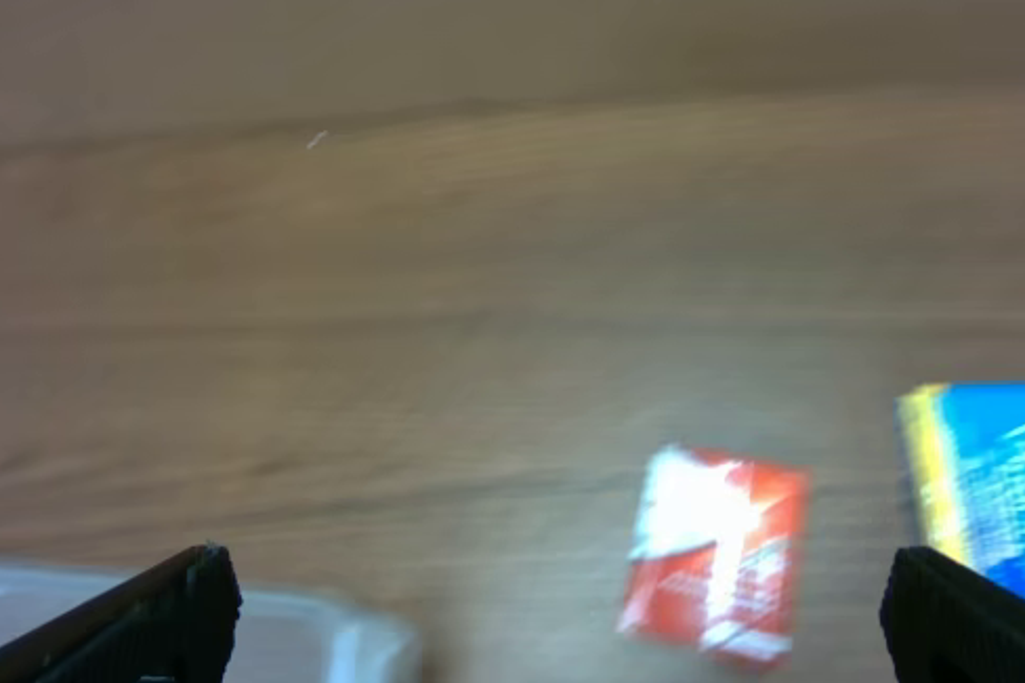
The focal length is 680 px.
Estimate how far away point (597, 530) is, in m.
0.36
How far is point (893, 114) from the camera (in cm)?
42.1
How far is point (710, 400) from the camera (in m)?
0.37
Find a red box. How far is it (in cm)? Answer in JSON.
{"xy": [708, 602], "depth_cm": 30.6}
